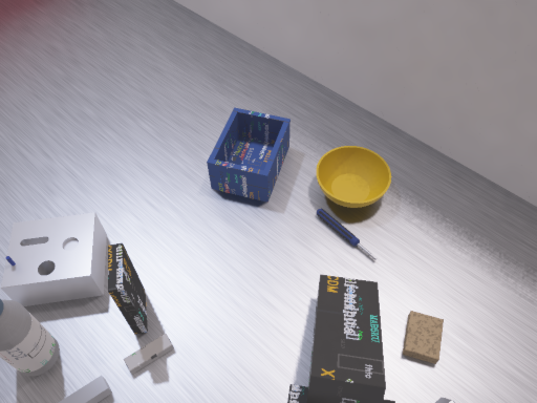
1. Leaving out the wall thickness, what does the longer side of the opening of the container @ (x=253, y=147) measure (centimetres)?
10 centimetres
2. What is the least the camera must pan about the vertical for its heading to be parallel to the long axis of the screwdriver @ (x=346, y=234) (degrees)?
41°
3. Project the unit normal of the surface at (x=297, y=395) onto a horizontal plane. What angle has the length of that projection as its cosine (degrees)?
90°
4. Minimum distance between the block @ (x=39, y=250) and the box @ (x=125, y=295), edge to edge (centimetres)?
4 centimetres
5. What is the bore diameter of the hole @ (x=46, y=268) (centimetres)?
2 centimetres
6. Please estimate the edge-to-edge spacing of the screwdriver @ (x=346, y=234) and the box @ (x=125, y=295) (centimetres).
25 centimetres
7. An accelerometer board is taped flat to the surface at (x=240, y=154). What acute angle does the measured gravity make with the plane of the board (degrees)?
90°
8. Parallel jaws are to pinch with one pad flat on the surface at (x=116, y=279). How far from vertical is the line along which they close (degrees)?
1°
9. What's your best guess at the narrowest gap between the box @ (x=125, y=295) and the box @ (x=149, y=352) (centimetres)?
2 centimetres
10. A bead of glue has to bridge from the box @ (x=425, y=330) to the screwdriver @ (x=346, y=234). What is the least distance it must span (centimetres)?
8 centimetres
